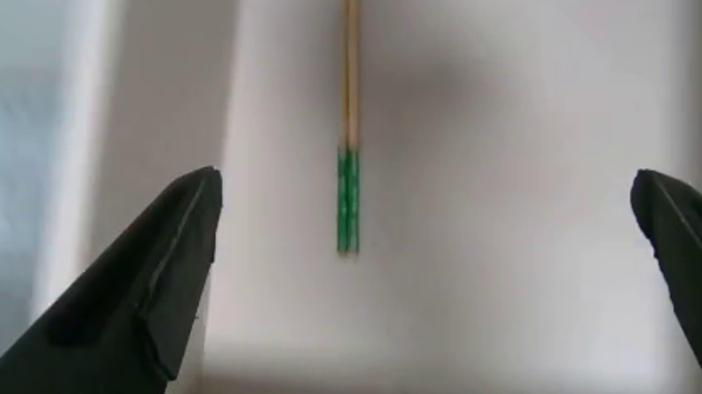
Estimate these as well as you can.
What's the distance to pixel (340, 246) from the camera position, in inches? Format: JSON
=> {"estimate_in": 14.6}
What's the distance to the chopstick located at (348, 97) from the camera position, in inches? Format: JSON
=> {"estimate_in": 15.0}
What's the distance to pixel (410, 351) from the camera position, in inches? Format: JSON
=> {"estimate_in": 13.9}
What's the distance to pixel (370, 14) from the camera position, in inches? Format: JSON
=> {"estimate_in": 14.6}
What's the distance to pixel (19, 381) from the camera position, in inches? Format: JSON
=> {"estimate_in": 2.8}
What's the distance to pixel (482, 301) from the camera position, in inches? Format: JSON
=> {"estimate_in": 13.7}
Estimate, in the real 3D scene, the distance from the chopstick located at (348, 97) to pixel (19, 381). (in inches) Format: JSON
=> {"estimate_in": 12.9}
